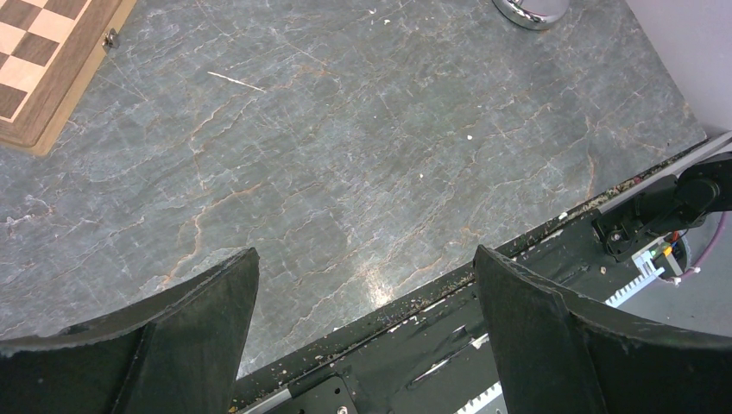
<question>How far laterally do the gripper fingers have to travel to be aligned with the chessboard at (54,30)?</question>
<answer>Left by 12.6 in</answer>
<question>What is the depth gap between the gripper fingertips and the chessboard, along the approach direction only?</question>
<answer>Approximately 11.9 in</answer>
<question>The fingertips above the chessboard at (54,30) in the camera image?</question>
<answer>No</answer>
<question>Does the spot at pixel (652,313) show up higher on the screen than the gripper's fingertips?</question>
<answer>No</answer>
